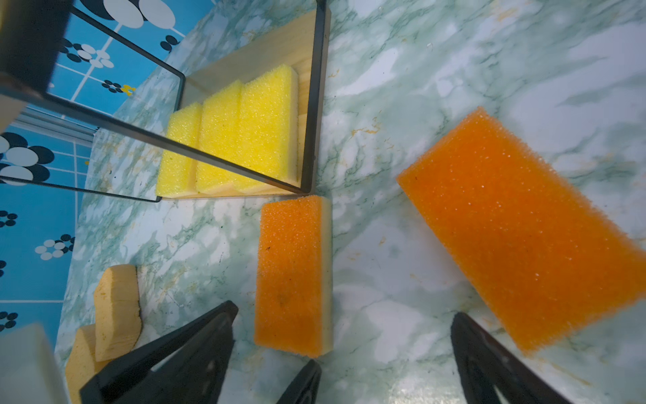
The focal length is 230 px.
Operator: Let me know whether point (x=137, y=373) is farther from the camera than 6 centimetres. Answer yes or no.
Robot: Yes.
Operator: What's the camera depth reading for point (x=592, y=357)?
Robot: About 11.4 centimetres.
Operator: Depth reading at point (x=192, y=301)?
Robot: About 28.0 centimetres.
